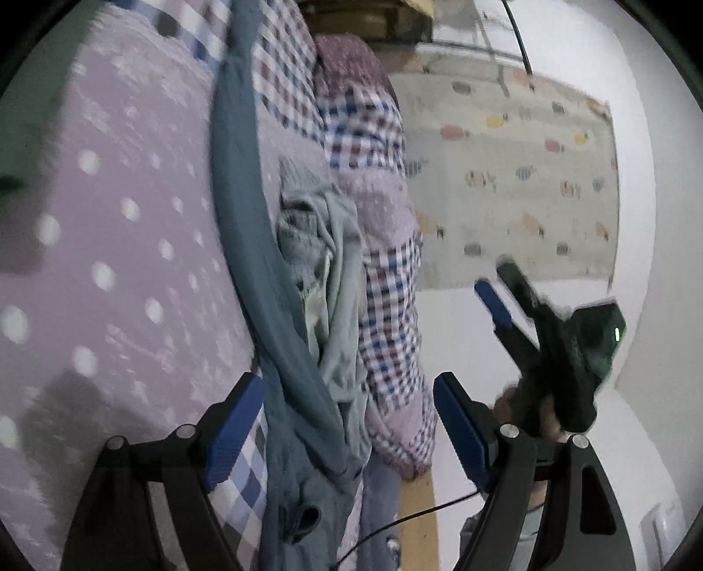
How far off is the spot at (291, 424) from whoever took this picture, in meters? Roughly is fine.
around 0.26 meters

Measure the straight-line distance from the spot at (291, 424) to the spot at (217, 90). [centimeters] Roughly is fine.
around 32 centimeters

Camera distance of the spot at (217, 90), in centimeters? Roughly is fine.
around 14 centimeters

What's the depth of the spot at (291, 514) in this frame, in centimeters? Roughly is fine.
around 20 centimeters

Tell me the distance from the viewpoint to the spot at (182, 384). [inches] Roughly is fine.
around 4 inches

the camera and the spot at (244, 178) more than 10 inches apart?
no

